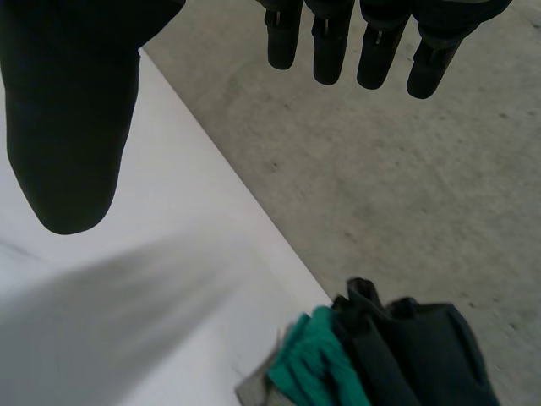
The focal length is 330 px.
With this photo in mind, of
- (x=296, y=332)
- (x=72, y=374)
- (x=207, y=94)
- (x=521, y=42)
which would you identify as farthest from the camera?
(x=207, y=94)

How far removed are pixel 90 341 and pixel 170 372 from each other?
0.065 meters

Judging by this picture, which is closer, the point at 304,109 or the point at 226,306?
the point at 226,306

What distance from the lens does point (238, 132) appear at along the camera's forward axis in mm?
698

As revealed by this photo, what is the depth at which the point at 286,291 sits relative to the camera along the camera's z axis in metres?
0.514

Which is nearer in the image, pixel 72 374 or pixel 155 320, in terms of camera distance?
pixel 72 374

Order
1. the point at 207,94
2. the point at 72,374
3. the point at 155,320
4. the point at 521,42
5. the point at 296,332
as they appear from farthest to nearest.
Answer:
the point at 207,94, the point at 521,42, the point at 296,332, the point at 155,320, the point at 72,374

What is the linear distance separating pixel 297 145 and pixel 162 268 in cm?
42.4

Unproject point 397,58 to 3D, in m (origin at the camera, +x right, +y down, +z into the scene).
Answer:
(0.236, -0.257, 0.600)

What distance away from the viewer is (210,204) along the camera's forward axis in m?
0.489

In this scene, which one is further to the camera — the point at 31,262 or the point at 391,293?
the point at 391,293

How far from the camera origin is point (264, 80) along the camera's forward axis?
0.674 m

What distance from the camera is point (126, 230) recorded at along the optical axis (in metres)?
0.307

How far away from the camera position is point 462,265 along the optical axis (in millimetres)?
600

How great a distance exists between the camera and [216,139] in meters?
0.713

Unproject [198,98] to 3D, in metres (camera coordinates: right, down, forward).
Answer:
(-0.149, -0.219, 0.717)

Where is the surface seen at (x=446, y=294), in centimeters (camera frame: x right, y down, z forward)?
(33.2, 17.5, 61.2)

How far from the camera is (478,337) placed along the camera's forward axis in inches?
23.74

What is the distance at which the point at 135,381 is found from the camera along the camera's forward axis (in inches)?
8.63

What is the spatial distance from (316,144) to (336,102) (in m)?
0.086

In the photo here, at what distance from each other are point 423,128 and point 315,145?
19.8cm

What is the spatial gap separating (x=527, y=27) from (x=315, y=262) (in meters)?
0.544

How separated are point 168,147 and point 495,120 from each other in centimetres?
54.8
